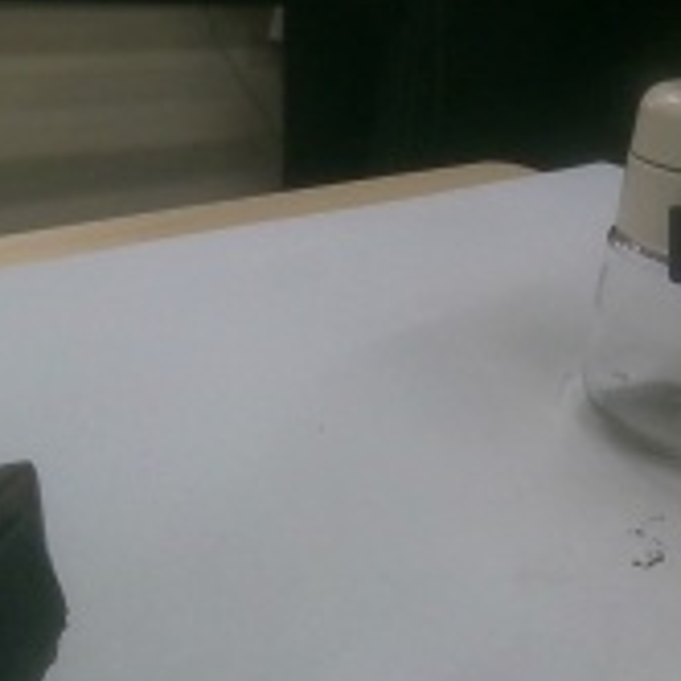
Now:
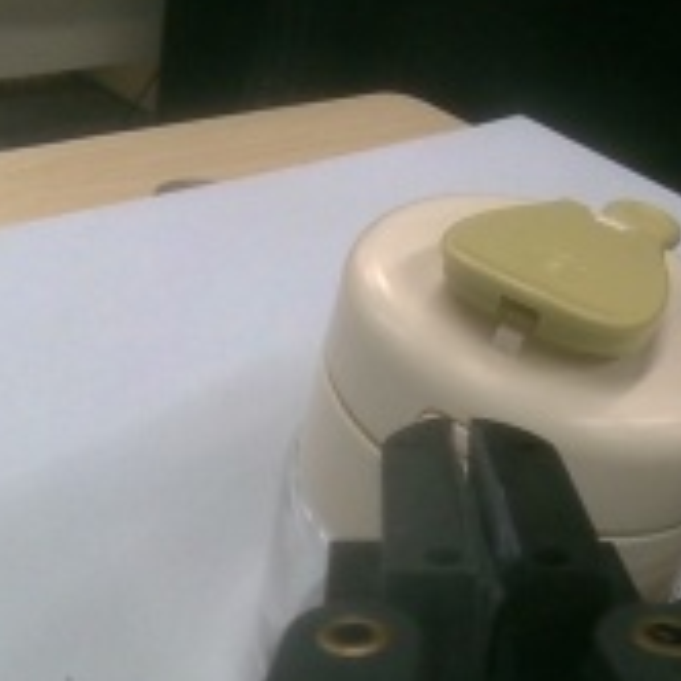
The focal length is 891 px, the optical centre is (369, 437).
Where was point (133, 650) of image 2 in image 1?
[354, 416]
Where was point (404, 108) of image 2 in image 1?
[500, 169]
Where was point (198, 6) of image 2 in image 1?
[313, 149]
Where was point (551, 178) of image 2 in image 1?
hidden
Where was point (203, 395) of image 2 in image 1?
[377, 307]
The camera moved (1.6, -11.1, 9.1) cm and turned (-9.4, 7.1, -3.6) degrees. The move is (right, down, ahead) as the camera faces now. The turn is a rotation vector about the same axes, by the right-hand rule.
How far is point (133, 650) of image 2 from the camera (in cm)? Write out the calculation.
Same point in image 1: (354, 416)
Lens distortion: small
Without the rotation = (354, 416) rotated by (9.4, -7.1, 3.6) degrees = (247, 262)
Parallax in y = 262 − 650 = -388 px
Pixels from centre = 262 − 437 = -175 px
Depth = (focal length × move down − pixels from centre × move ahead) ÷ parallax = (891 × (-11.1) − (-175) × 9.1) ÷ (-388) = (-9890.1 − (-1592.5)) ÷ (-388) = -8297.6 ÷ (-388) = 21.4 cm
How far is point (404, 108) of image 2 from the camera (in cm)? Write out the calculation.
Same point in image 1: (500, 169)
Lens distortion: small
Without the rotation = (500, 169) rotated by (9.4, -7.1, 3.6) degrees = (416, 10)
Parallax in y = 10 − 108 = -98 px
Pixels from centre = 10 − 437 = -427 px
Depth = (focal length × move down − pixels from centre × move ahead) ÷ parallax = (891 × (-11.1) − (-427) × 9.1) ÷ (-98) = (-9890.1 − (-3885.7)) ÷ (-98) = -6004.4 ÷ (-98) = 61.3 cm
